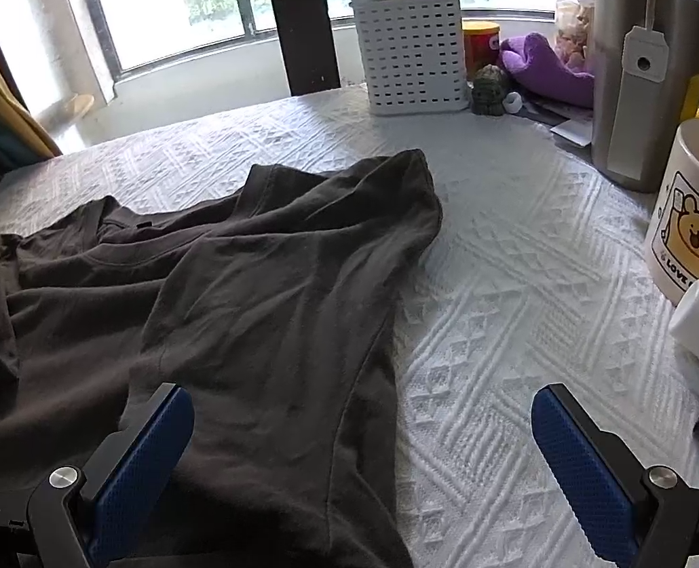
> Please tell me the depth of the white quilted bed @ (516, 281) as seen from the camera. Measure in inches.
8.4
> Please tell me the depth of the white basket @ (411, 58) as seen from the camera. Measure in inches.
13.0
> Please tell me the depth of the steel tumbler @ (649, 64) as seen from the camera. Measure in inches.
6.6
